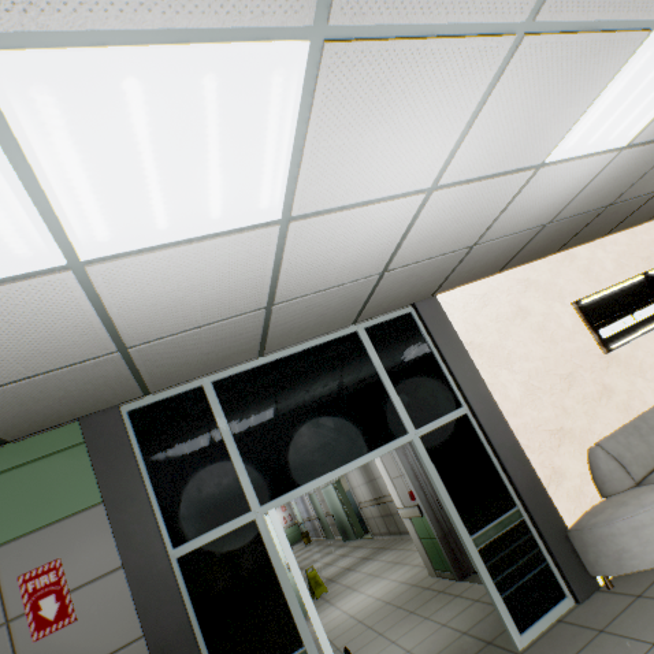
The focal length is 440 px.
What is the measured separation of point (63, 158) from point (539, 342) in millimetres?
4807

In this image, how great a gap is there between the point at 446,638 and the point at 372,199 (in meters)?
4.59

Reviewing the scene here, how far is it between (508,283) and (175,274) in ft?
13.5

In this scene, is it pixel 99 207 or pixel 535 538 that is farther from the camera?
pixel 535 538

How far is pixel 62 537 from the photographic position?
11.0ft

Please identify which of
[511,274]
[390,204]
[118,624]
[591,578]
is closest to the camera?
[390,204]

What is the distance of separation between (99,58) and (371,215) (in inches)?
66.0

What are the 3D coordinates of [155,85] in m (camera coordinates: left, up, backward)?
(0.54, 0.77, -1.49)

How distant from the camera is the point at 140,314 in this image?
8.73 feet

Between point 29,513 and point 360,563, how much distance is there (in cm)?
899

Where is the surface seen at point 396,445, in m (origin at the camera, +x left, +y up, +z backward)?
(-0.68, -1.14, -4.12)

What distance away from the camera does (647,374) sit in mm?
5046

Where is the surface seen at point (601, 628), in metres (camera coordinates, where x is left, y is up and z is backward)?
(-2.21, -2.42, -3.23)

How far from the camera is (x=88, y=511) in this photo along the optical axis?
136 inches

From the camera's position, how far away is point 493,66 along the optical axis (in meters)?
2.01

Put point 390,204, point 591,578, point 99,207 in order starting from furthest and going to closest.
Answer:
point 591,578 → point 390,204 → point 99,207

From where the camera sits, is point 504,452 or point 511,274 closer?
point 504,452

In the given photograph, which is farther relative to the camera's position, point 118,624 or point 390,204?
point 118,624

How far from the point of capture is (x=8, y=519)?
3.34m

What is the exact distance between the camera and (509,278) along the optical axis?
5.25m

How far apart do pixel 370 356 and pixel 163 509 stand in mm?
2279

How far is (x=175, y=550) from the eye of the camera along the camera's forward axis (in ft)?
11.3

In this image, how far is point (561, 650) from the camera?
3233mm
